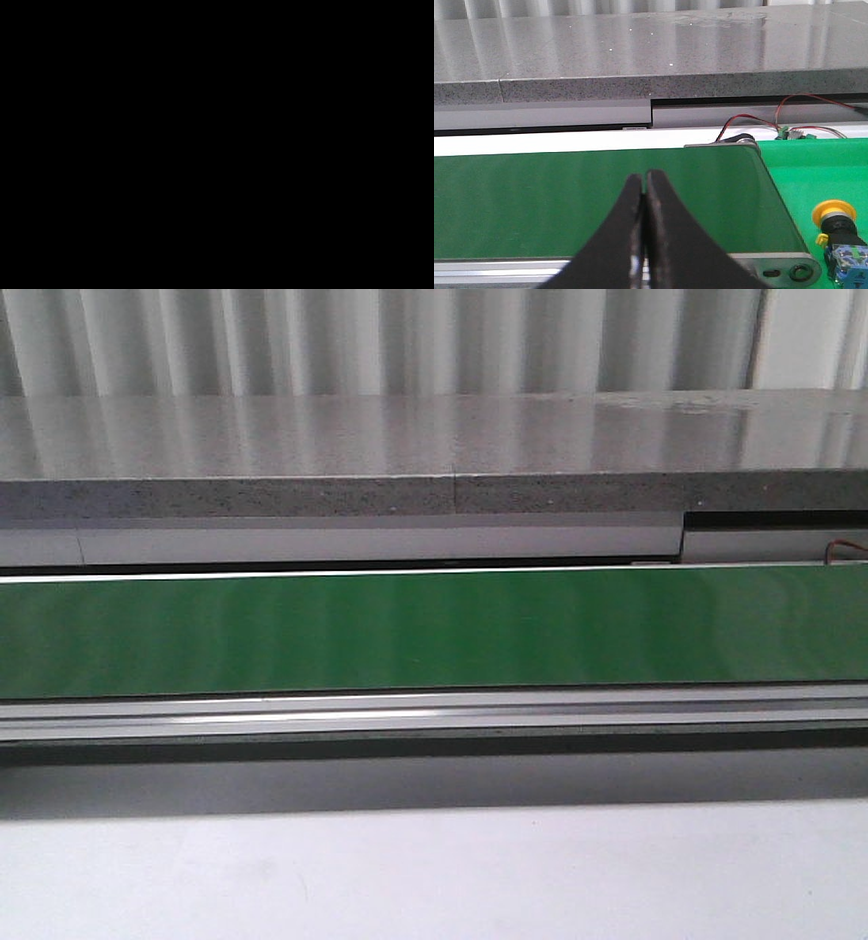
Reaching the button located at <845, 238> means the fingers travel 17.3 cm right, 15.7 cm down and 16.7 cm forward.
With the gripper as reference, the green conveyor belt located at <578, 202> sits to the left.
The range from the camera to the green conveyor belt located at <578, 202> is 32.4 cm.
